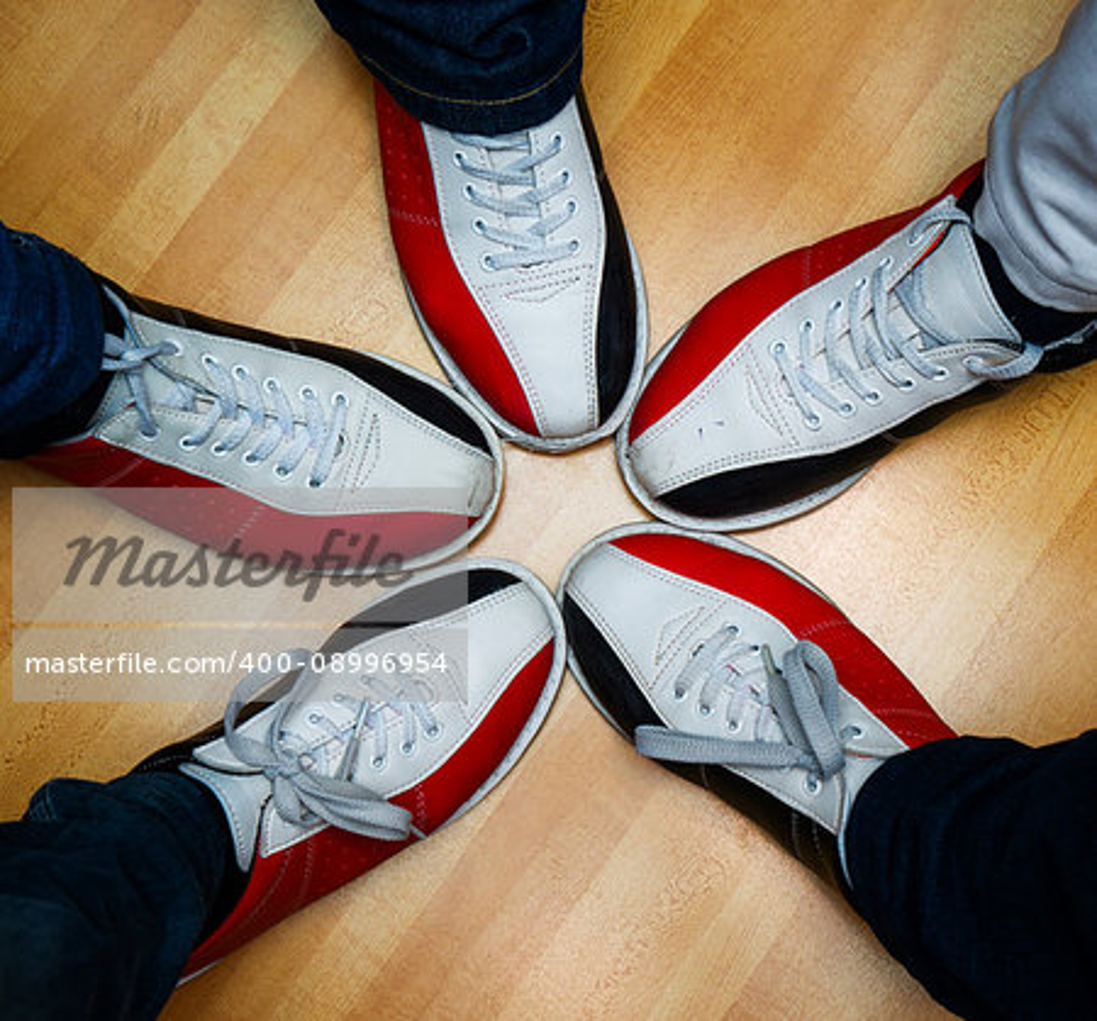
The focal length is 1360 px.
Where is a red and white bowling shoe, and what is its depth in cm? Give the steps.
Pixel: (279, 447)
Opposite edges: (103, 398), (498, 495)
Apparent size = sqrt((498 - 103)^2 + (495 - 398)^2) = 407 px
Real size ≈ 21.0 cm
Depth = focal length * real size / apparent size = 1360 * 21.0 / 407 = 70.2 cm
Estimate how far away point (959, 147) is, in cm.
75.4
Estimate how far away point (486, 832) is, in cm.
73.8
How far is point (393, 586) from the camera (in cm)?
74.6
